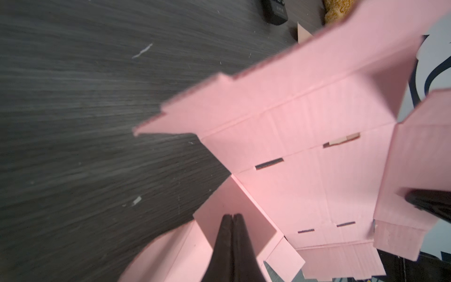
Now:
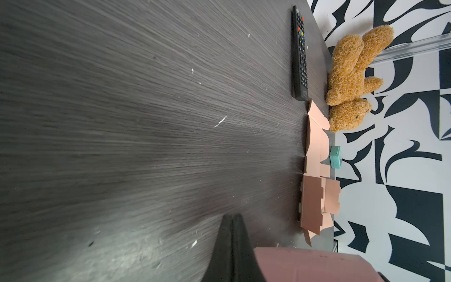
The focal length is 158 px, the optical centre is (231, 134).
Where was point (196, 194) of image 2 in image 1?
[124, 142]
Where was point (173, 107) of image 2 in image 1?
[46, 29]
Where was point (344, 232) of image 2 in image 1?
hidden
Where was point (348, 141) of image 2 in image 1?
hidden
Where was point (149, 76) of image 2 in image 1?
out of view
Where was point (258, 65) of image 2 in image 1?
out of view
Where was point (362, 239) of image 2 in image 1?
hidden
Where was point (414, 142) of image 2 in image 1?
out of view
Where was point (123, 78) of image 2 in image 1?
out of view
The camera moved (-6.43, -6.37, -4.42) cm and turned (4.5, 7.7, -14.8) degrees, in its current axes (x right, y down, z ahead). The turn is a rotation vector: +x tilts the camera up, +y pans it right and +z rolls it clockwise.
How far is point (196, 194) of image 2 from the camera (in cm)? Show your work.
Same point in image 1: (124, 142)
Lens distortion: small
Corrected for the turn = (124, 142) rotated by (-4.5, -7.7, 14.8) degrees = (90, 122)
Shift in x = 90 - 196 = -106 px
Pixels from centre = 90 - 231 = -141 px
Depth = (focal length * move right - pixels from centre * move ahead) / shift = (158 * (-6.43) - (-141) * (-4.42)) / (-106) = (-1015.94 - 623.22) / (-106) = -1639.16 / (-106) = 15.5 cm
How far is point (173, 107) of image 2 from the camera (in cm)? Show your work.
Same point in image 1: (46, 29)
Lens distortion: small, but non-square pixels can throw off triangulation
Depth ~ 13.6 cm
